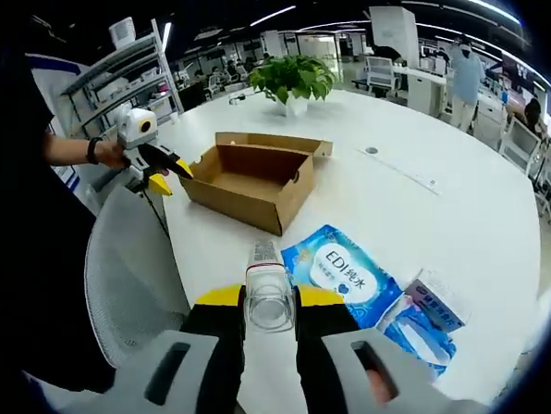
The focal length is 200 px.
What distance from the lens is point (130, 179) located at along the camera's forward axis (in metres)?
1.658

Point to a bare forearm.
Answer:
[65, 150]

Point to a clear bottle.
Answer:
(269, 297)

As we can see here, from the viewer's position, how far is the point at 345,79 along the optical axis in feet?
13.409

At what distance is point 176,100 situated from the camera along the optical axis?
1877 millimetres

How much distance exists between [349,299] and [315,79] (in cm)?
76.3

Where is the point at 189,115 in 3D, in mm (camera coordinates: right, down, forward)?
(-716, -759, 1380)

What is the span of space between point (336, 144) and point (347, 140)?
0.169 feet

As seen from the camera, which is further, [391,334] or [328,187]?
[328,187]

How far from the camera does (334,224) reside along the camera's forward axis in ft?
1.203

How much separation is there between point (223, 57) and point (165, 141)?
5.725 meters

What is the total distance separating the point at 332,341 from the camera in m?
0.054

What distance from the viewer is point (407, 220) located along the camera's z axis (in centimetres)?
33.1

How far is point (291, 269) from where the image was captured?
0.276 metres

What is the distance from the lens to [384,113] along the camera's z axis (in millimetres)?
718

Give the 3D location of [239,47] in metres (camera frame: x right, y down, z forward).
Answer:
(-1.089, -5.030, 4.587)

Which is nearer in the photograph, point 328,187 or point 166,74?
point 328,187

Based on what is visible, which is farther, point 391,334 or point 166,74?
point 166,74

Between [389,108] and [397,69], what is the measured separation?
2.607 meters
